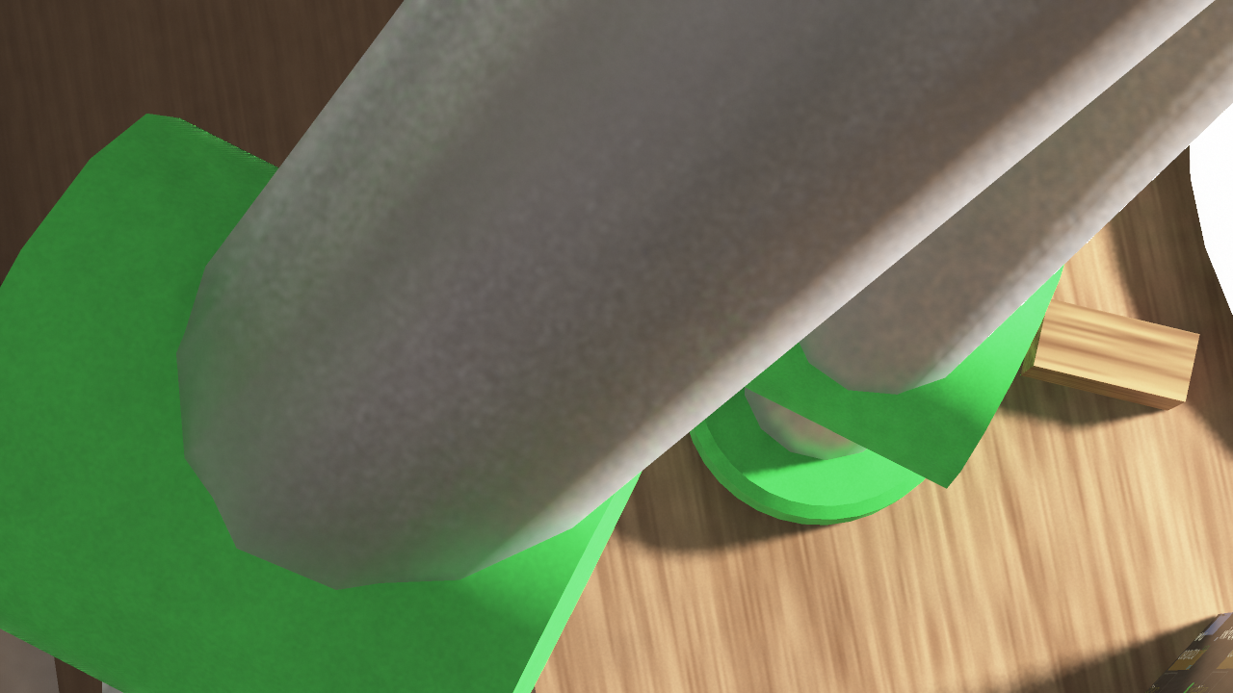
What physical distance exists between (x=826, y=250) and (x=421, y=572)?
8.0 centimetres

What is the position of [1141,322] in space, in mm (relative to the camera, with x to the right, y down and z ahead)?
(169, -8, 792)

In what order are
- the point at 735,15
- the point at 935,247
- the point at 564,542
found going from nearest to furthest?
1. the point at 735,15
2. the point at 564,542
3. the point at 935,247

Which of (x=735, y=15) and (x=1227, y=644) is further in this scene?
(x=1227, y=644)

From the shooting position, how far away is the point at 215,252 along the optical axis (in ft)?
0.949

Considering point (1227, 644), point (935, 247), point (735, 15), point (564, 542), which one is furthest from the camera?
point (1227, 644)

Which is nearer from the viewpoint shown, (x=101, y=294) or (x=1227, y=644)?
(x=101, y=294)

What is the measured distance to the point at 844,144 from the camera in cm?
20.1

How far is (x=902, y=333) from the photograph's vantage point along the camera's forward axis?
20.24 inches

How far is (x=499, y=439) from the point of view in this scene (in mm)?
247

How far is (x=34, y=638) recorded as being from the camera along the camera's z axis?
12.02 inches

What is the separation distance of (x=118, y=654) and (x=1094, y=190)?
0.161m

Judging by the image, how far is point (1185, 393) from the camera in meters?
0.789

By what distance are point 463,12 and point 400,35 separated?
0.058 feet

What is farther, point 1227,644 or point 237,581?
point 1227,644

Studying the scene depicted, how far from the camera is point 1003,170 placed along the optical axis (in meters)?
0.215

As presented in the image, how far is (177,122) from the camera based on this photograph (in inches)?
12.33

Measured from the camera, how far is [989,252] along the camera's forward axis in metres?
0.419

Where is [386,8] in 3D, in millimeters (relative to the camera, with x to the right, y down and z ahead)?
(-143, -211, 1529)

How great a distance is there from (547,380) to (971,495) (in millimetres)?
588

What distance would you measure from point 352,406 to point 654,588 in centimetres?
55.9

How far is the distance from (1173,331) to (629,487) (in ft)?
1.648

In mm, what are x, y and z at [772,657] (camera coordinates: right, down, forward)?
(51, 102, 803)
